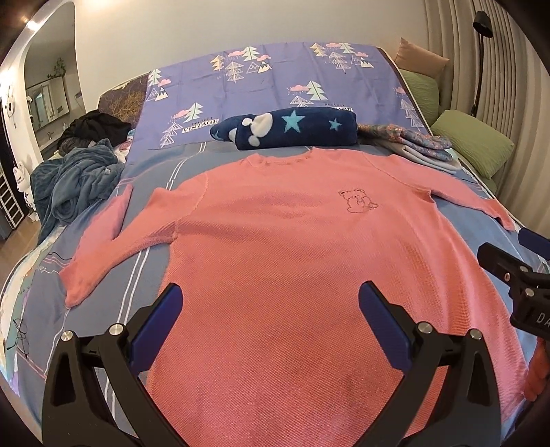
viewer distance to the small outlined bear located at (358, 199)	10.9 inches
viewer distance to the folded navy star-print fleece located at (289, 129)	17.2 inches
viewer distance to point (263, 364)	5.2 inches
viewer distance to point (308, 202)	10.9 inches
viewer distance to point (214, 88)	35.2 inches
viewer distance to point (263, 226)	9.7 inches
